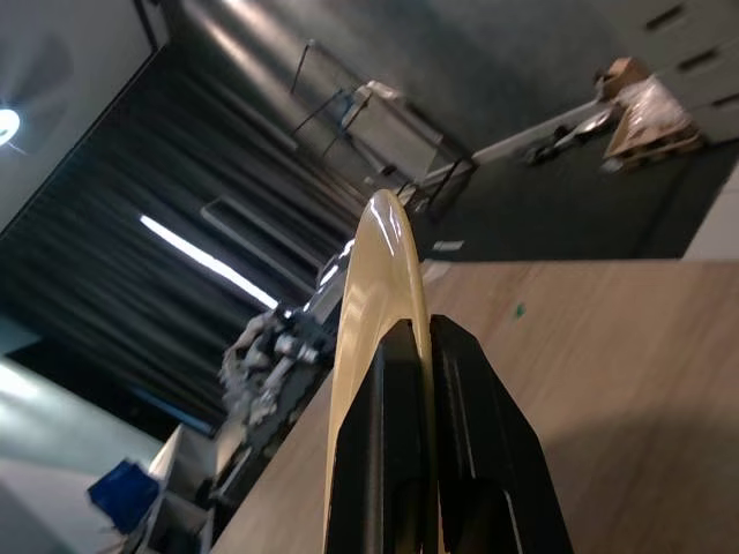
**Depth reading at pixel <644, 525>?**
19.0cm

**Is pixel <699, 388> at less than 9cm from the camera?**
No

**Looking at this photo, what's the depth of pixel <482, 321>?**
39.3cm

